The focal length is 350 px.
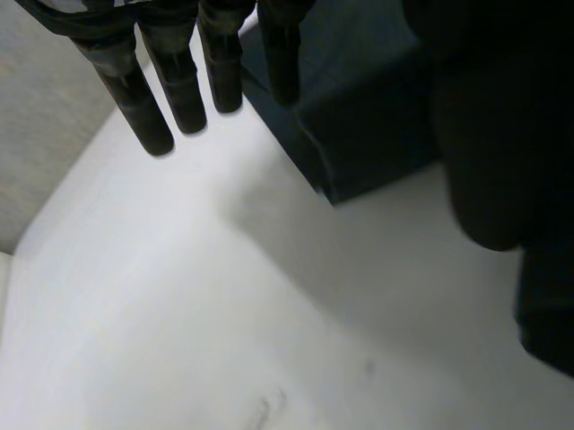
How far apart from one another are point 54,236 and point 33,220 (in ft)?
0.45

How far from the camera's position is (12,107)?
51.3cm

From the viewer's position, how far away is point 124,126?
0.52 m

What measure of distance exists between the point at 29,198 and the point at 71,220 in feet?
0.54

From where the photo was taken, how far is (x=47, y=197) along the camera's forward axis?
23.04 inches

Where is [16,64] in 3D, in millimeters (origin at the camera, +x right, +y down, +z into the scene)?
(-385, -218, 496)

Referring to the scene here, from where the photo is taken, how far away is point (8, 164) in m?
0.54

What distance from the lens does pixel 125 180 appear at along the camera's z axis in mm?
431

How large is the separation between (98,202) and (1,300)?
0.700 feet

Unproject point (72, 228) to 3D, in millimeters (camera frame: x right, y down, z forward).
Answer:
(-286, 15, 463)

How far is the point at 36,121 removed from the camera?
0.54 meters

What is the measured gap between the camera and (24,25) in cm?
48.3

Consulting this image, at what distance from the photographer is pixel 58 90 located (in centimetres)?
53.3

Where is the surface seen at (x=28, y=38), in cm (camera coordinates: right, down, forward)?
(-36.4, -25.3, 49.0)

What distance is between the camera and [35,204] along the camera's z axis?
583mm
